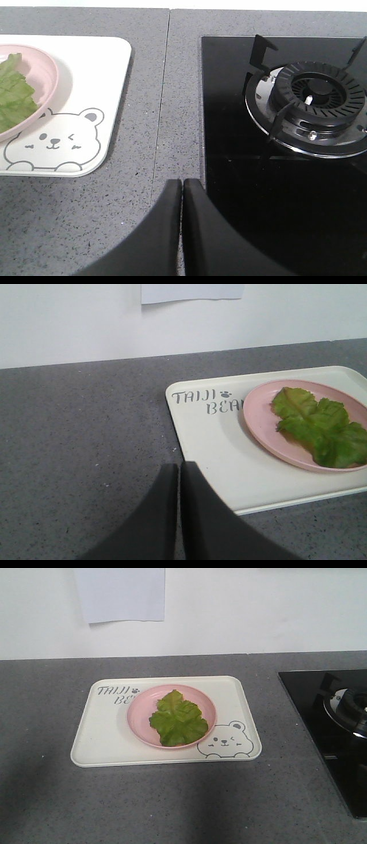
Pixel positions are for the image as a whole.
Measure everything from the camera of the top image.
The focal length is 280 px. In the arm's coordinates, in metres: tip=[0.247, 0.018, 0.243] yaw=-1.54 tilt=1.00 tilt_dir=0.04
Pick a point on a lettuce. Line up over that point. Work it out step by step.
Lettuce: at (14, 92)
Going straight down, the gripper lands at: (180, 273)
Gap right in the picture ≈ -0.221 m
Gap up in the picture ≈ 0.217 m
Picture right, in the arm's axes = (cos(yaw), sin(yaw)) = (cos(-1.54), sin(-1.54)) = (0.031, -1.000)
Picture up, in the arm's axes = (-sin(yaw), cos(yaw)) = (1.000, 0.031)
Move = gap right · picture right + gap up · picture up = -0.221 · (0.031, -1.000) + 0.217 · (1.000, 0.031) = (0.210, 0.228) m
Goal = tip + move = (0.247, 0.018) + (0.210, 0.228) = (0.457, 0.246) m
Distance to move = √(0.210² + 0.228²) = 0.310 m
Lined up before moving (within 0.02 m)? 0.310 ≥ 0.02, so no
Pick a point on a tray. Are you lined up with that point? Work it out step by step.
Tray: at (109, 92)
Going straight down, the gripper lands at: (180, 273)
Gap right in the picture ≈ -0.105 m
Gap up in the picture ≈ 0.241 m
Picture right, in the arm's axes = (cos(yaw), sin(yaw)) = (cos(-1.54), sin(-1.54)) = (0.031, -1.000)
Picture up, in the arm's axes = (-sin(yaw), cos(yaw)) = (1.000, 0.031)
Move = gap right · picture right + gap up · picture up = -0.105 · (0.031, -1.000) + 0.241 · (1.000, 0.031) = (0.238, 0.112) m
Goal = tip + move = (0.247, 0.018) + (0.238, 0.112) = (0.485, 0.130) m
Distance to move = √(0.238² + 0.112²) = 0.263 m
Lined up (within 0.02 m)? 0.263 ≥ 0.02, so no
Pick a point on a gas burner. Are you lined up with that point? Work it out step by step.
Gas burner: at (313, 98)
Going straight down, the gripper lands at: (180, 273)
Gap right in the picture ≈ 0.165 m
Gap up in the picture ≈ 0.198 m
Picture right, in the arm's axes = (cos(yaw), sin(yaw)) = (cos(-1.54), sin(-1.54)) = (0.031, -1.000)
Picture up, in the arm's axes = (-sin(yaw), cos(yaw)) = (1.000, 0.031)
Move = gap right · picture right + gap up · picture up = 0.165 · (0.031, -1.000) + 0.198 · (1.000, 0.031) = (0.203, -0.159) m
Goal = tip + move = (0.247, 0.018) + (0.203, -0.159) = (0.450, -0.141) m
Distance to move = √(0.203² + (-0.159)²) = 0.258 m
Lined up (within 0.02 m)? 0.258 ≥ 0.02, so no
